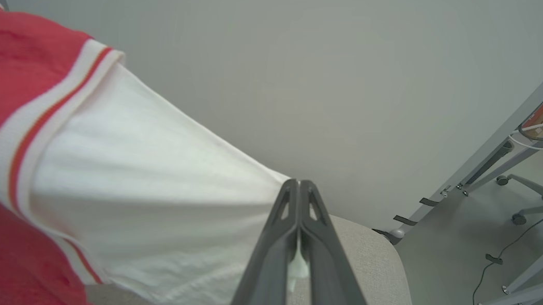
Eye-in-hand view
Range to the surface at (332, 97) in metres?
about 0.502 meters

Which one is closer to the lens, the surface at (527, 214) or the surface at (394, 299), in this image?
the surface at (394, 299)

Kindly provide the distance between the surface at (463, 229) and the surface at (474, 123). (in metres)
about 0.977 meters

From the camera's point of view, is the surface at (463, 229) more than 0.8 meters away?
yes

